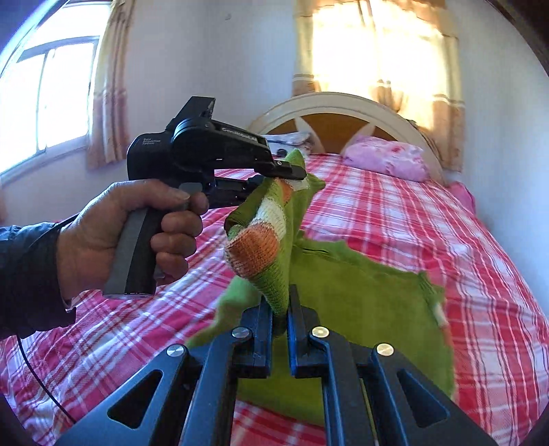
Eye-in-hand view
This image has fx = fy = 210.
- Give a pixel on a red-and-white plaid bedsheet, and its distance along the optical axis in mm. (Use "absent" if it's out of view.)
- x=428, y=233, 438 millimetres
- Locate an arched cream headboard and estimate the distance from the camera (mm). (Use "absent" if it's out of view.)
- x=343, y=106, 1347 millimetres
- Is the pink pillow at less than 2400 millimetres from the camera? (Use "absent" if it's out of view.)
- yep
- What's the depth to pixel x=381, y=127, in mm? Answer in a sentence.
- The depth is 1296 millimetres.
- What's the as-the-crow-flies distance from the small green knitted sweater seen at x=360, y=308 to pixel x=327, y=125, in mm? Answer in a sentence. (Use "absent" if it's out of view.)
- It's about 1604 millimetres.
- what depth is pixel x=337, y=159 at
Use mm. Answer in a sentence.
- I'd say 1364 millimetres.
